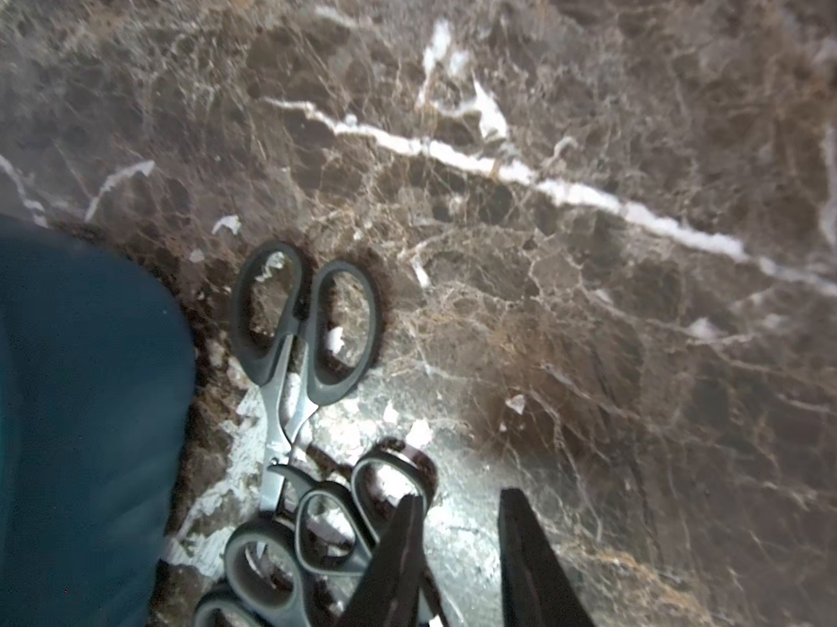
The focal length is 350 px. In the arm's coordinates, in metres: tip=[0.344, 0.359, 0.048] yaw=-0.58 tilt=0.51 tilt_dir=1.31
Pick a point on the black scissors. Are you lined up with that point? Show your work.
Black scissors: pixel (264, 604)
Going straight down, the gripper lands at: (470, 467)
Offset right in the picture ~ -0.077 m
Offset up in the picture ~ -0.052 m
Picture right, in the arm's axes = (cos(yaw), sin(yaw)) = (cos(-0.58), sin(-0.58)) = (0.836, -0.548)
Picture up, in the arm's axes = (-sin(yaw), cos(yaw)) = (0.548, 0.836)
Move = offset right * picture right + offset up * picture up = -0.077 * (0.836, -0.548) + (-0.052) * (0.548, 0.836) = (-0.093, -0.001) m
New position = tip + move = (0.344, 0.359) + (-0.093, -0.001) = (0.251, 0.358) m
Length of the move = sqrt((-0.093)**2 + (-0.001)**2) = 0.093 m
Lined up (within 0.02 m)? 0.093 >= 0.02, so no
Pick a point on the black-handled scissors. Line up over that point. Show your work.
Black-handled scissors: pixel (264, 356)
Going straight down, the gripper lands at: (470, 467)
Offset right in the picture ~ -0.076 m
Offset up in the picture ~ 0.036 m
Picture right, in the arm's axes = (cos(yaw), sin(yaw)) = (cos(-0.58), sin(-0.58)) = (0.836, -0.548)
Picture up, in the arm's axes = (-sin(yaw), cos(yaw)) = (0.548, 0.836)
Move = offset right * picture right + offset up * picture up = -0.076 * (0.836, -0.548) + 0.036 * (0.548, 0.836) = (-0.044, 0.072) m
New position = tip + move = (0.344, 0.359) + (-0.044, 0.072) = (0.300, 0.431) m
Length of the move = sqrt((-0.044)**2 + 0.072**2) = 0.084 m
Lined up already (within 0.02 m)? 0.084 >= 0.02, so no
